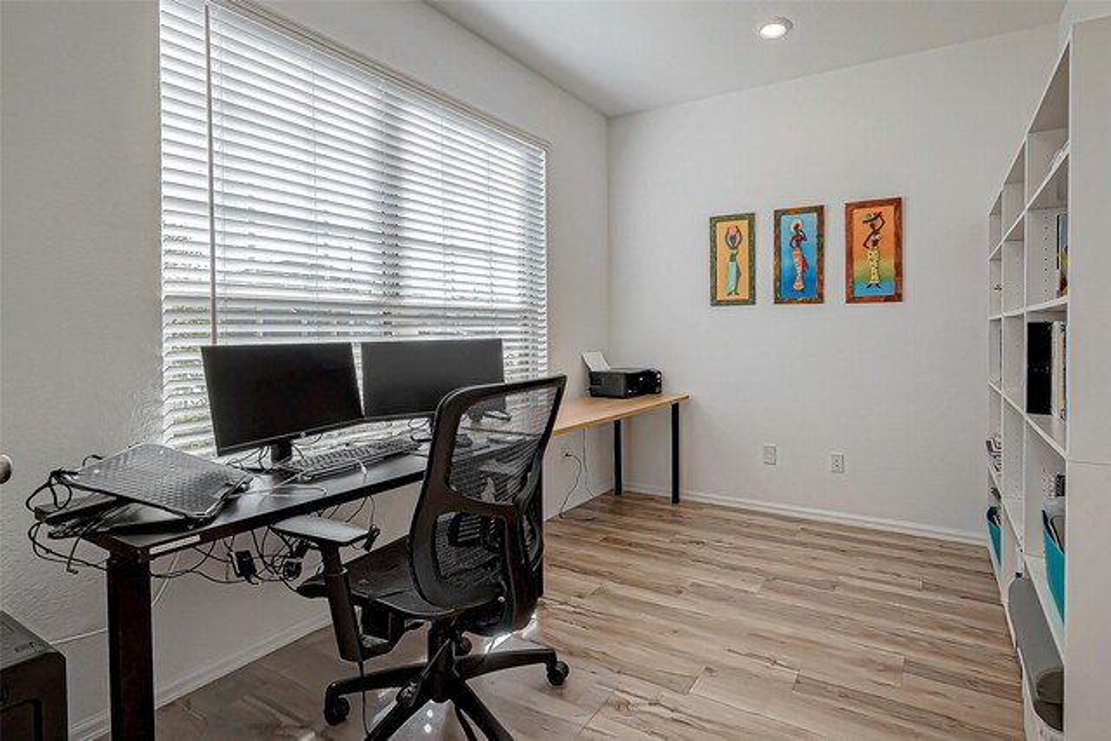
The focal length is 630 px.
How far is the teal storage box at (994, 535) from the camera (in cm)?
293.0
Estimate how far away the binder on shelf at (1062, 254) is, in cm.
183.7
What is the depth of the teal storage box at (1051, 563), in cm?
157.4
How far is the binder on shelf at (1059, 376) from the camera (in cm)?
179.2
